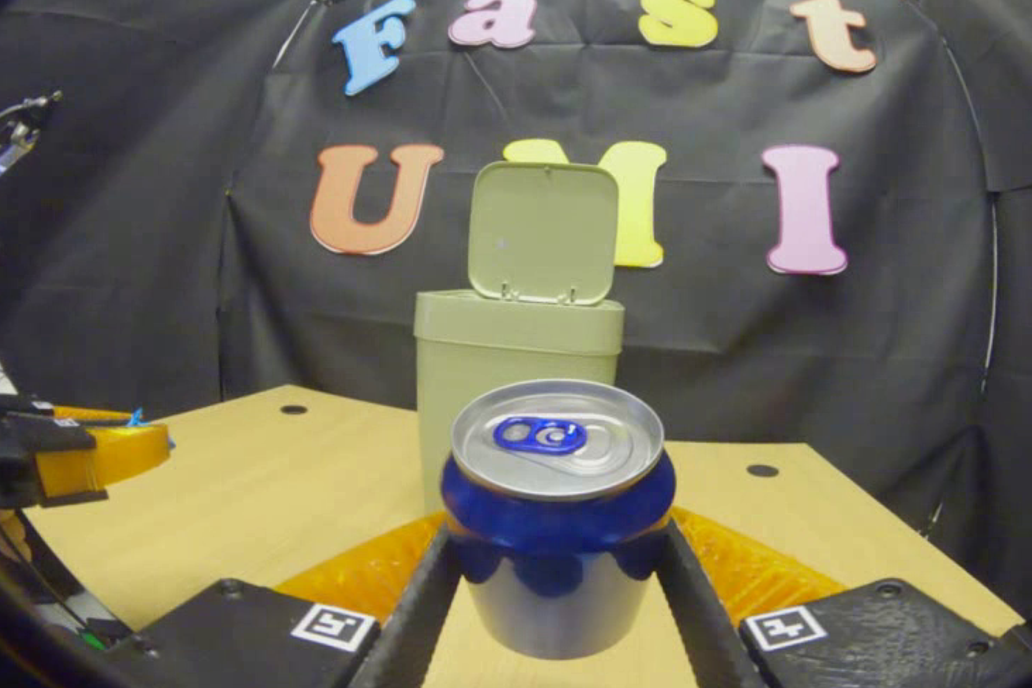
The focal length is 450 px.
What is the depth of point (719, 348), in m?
0.841
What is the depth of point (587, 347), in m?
0.401
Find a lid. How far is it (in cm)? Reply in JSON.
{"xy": [543, 203], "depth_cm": 56.3}
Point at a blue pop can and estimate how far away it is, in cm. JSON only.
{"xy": [556, 478], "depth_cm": 10.0}
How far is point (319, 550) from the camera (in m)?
0.357
